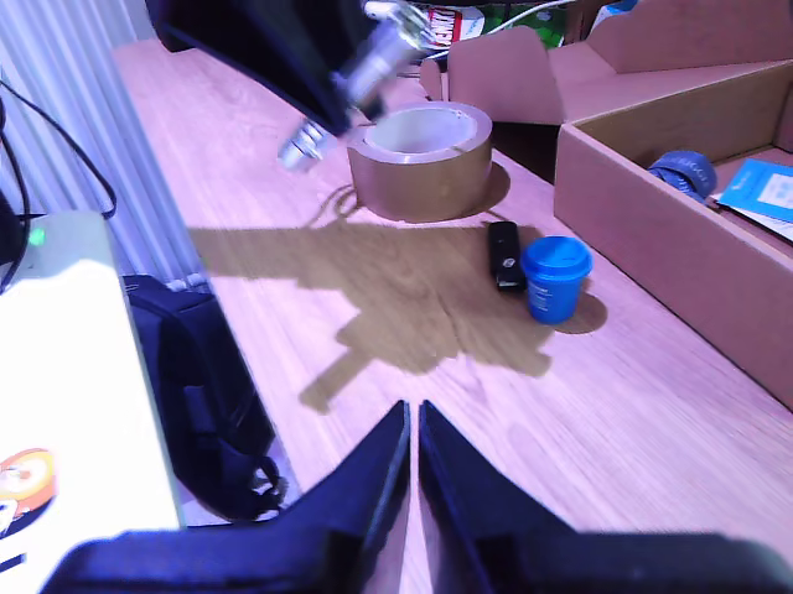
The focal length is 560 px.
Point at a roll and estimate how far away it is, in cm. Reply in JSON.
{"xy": [421, 157], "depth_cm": 38.8}
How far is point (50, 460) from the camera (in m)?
0.284
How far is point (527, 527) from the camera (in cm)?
7.9
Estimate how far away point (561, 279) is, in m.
0.294
